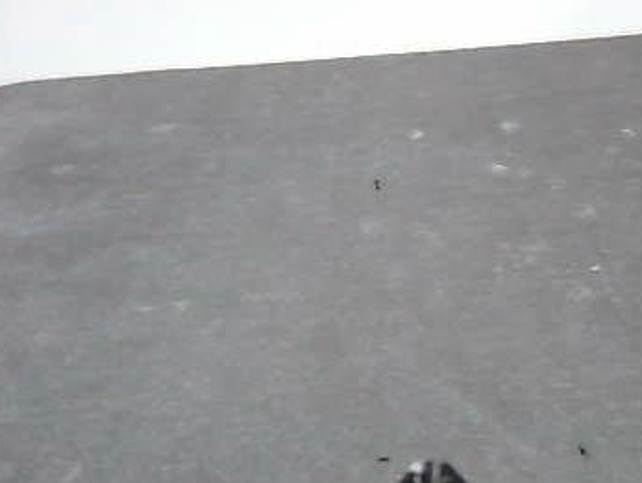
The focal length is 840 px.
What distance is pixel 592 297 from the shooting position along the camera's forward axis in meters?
0.382

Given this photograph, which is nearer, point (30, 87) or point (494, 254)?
point (494, 254)

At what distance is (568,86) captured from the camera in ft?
2.103

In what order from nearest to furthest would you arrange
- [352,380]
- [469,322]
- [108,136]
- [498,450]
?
[498,450]
[352,380]
[469,322]
[108,136]

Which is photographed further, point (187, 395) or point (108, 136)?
point (108, 136)

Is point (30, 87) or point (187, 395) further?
point (30, 87)

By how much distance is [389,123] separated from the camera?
611 mm

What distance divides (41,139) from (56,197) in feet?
0.368

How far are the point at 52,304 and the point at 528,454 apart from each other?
25.1 centimetres

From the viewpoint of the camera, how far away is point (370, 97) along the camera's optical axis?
66.4 cm

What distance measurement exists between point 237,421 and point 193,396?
2.7 cm

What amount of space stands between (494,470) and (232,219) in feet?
0.832

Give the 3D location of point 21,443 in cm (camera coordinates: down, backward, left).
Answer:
(7.9, -33.9, 11.5)

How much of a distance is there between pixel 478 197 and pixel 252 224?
13.1cm

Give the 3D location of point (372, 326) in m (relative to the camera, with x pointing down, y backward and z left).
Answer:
(0.039, -0.381, -0.023)

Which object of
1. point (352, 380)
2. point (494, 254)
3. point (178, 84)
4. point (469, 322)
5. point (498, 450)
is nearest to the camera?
point (498, 450)

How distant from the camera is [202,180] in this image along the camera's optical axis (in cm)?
55.2

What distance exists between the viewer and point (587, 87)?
0.633 m

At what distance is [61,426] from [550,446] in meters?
0.192

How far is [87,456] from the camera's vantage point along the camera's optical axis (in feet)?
1.072

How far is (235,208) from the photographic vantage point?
509mm

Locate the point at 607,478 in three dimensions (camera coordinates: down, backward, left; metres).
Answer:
(0.082, -0.278, -0.099)

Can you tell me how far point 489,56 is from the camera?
0.721 meters
